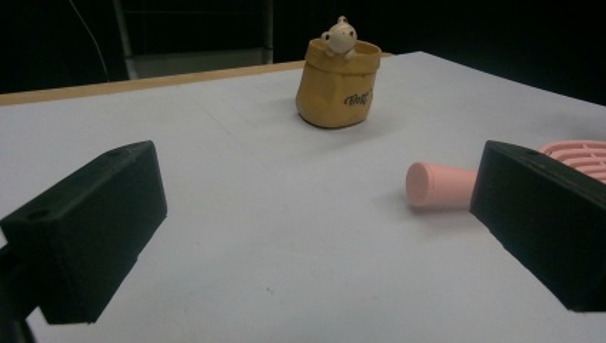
From where the picture was taken, the surface at (x=460, y=315) is about 0.16 m away.
Between the surface at (x=163, y=85) and the surface at (x=365, y=175), the one more in the foreground is the surface at (x=365, y=175).
The vector from the surface at (x=460, y=315) to the surface at (x=162, y=70) has a length of 1.77 m.
The surface at (x=162, y=70) is at a depth of 1.61 m.
In terms of distance to the camera, between the surface at (x=45, y=173) and the surface at (x=226, y=56) the larger belongs to the surface at (x=226, y=56).
